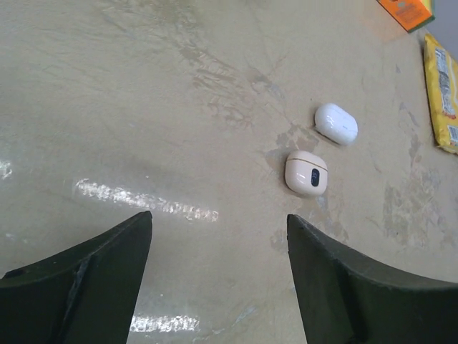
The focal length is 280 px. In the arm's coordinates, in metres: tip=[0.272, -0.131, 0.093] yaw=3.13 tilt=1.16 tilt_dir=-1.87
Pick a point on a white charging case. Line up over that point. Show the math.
White charging case: pixel (305, 170)
Spot straight below the gripper: (163, 226)
Offset right in the image ≈ 0.138 m
Offset up in the image ≈ 0.060 m
Image right, in the arm's axes = (cos(yaw), sin(yaw)) = (cos(3.13), sin(3.13)) = (-1.000, 0.012)
Image up, in the arm's axes = (-sin(yaw), cos(yaw)) = (-0.012, -1.000)
Move = offset right × image right + offset up × image up = 0.138 × (-1.000, 0.012) + 0.060 × (-0.012, -1.000) = (-0.139, -0.058) m
Goal = tip + move = (0.272, -0.131) + (-0.139, -0.058) = (0.133, -0.189) m
Distance to move = √((-0.139)² + (-0.058)²) = 0.151 m
Lined up already (within 0.02 m)? 0.151 ≥ 0.02, so no
